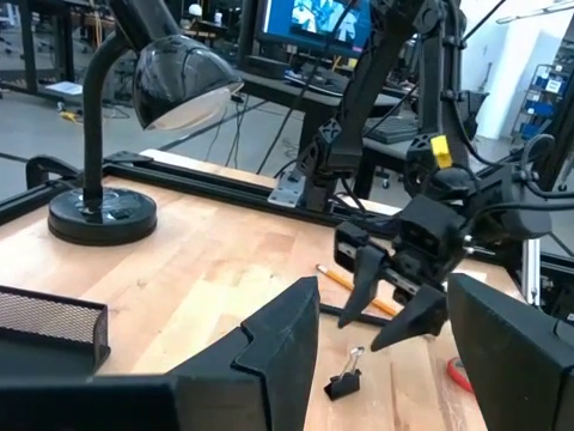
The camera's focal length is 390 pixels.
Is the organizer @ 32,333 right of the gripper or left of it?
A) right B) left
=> B
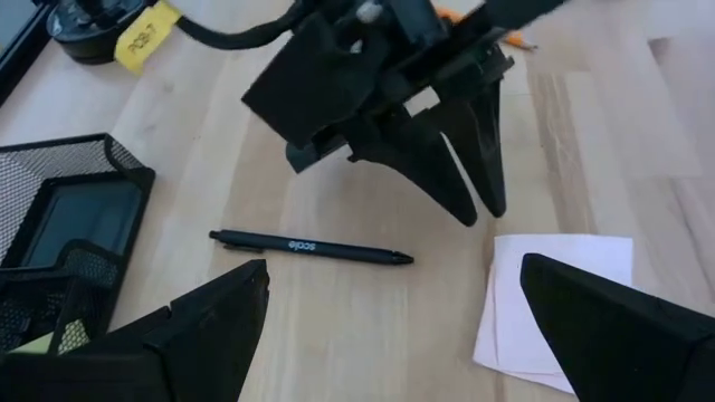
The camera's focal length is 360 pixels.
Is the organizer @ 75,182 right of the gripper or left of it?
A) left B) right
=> A
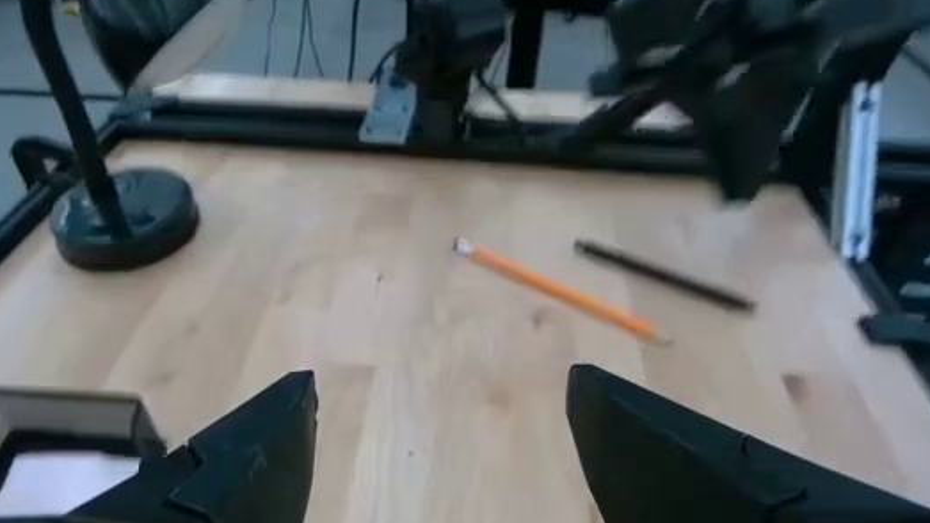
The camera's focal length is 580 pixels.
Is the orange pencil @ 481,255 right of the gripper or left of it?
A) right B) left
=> A
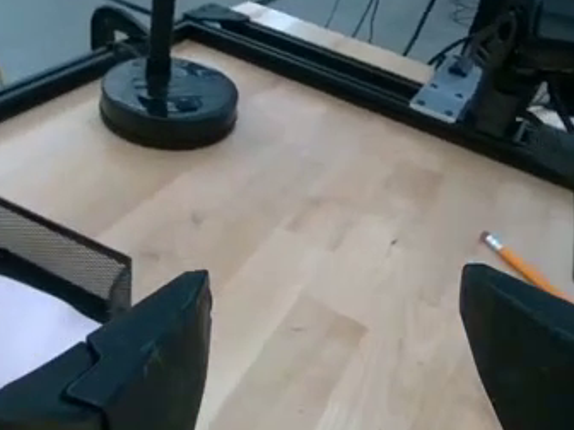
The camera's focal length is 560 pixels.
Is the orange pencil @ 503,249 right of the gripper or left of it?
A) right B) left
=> A
